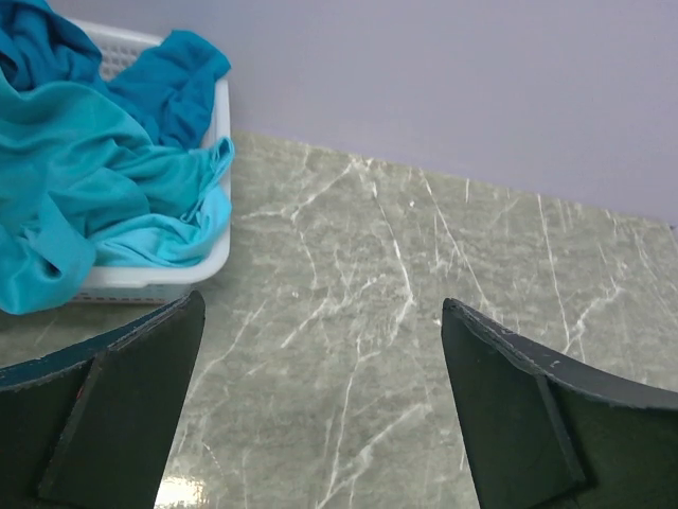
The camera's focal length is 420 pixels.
### Roughly how far is point (311,452) from point (430,115) in the actual scene?
Roughly 485 millimetres.

### From this vantage point, how far off is point (430,115)?
Roughly 616 millimetres.

### Which is the more faraway one, point (99,105) or point (450,489)?
Point (450,489).

### Range to point (193,385)?
Roughly 376 millimetres.

### Nearer to camera: point (493,150), or point (311,452)?
Point (311,452).

